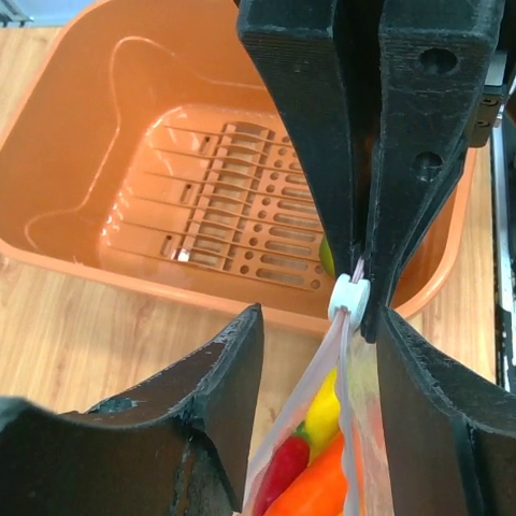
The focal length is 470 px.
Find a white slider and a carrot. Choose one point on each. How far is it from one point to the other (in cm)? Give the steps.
White slider: pixel (350, 296), depth ≈ 15.0 cm
Carrot: pixel (324, 490), depth ≈ 28.7 cm
Gap in the image plane ≈ 13.1 cm
Depth gap = 28.7 - 15.0 = 13.7 cm
Total distance = sqrt(gap in the image plane^2 + depth gap^2) = sqrt(13.1^2 + 13.7^2) = 19.0 cm
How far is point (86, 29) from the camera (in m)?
0.43
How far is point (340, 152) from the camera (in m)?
0.12
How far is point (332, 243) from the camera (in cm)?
14.8
